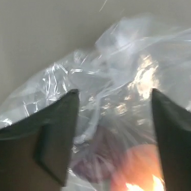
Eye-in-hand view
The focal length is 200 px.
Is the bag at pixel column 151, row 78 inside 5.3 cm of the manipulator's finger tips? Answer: No
